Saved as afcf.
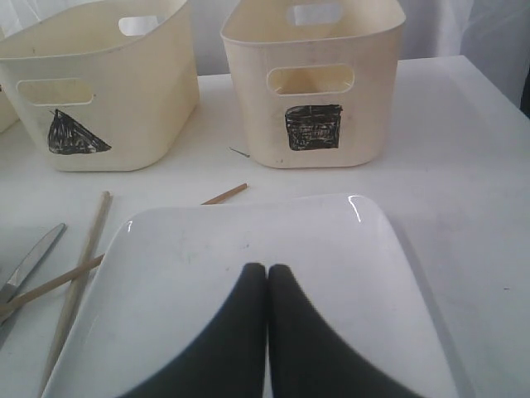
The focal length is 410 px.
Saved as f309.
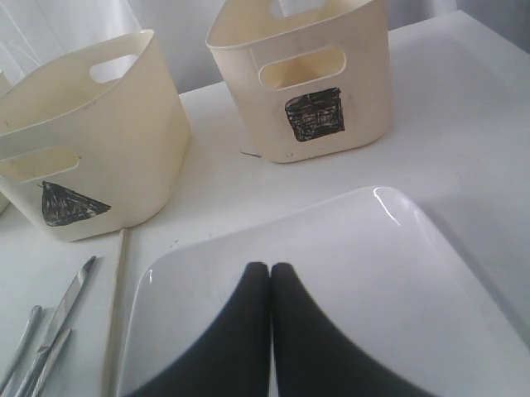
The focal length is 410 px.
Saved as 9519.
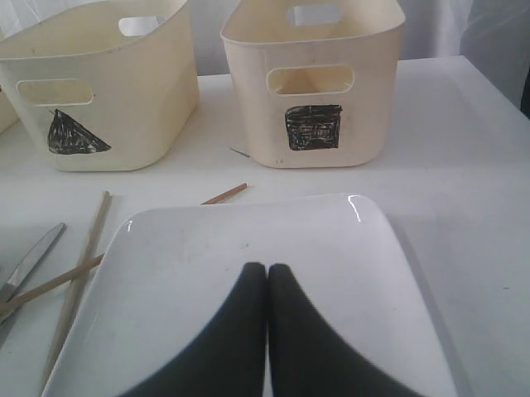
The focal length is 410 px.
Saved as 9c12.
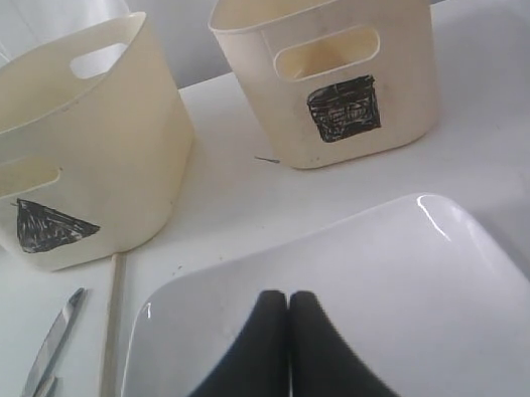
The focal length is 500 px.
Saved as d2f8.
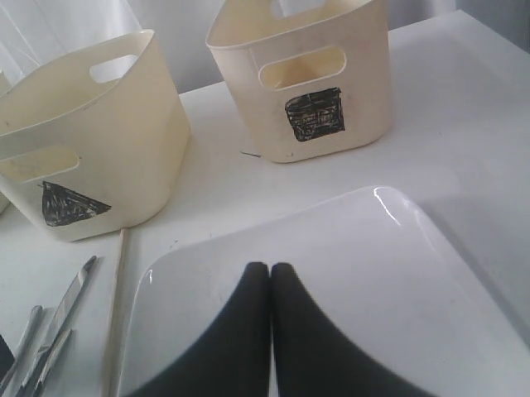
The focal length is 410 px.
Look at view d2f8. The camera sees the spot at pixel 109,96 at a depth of 35.2 cm.
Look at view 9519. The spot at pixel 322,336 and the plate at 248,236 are 26.2 cm apart.
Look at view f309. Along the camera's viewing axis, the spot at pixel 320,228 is 33.2 cm out.
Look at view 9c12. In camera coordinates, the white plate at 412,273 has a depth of 32.5 cm.
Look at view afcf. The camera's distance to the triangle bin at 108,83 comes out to 37.1 cm.
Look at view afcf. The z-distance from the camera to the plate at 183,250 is 33.5 cm.
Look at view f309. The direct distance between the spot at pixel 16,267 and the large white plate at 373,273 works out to 37.0 cm.
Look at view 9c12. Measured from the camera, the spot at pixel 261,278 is 37.1 cm away.
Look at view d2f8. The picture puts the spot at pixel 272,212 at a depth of 37.2 cm.
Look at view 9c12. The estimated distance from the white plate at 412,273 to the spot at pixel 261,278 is 11.0 cm.
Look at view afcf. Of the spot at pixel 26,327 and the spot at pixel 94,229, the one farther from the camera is the spot at pixel 94,229.
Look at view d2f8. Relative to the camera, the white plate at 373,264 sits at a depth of 28.8 cm.
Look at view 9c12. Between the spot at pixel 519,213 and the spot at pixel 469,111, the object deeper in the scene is the spot at pixel 469,111.
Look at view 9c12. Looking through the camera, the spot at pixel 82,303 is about 43.9 cm away.
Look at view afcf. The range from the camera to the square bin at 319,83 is 51.7 cm.
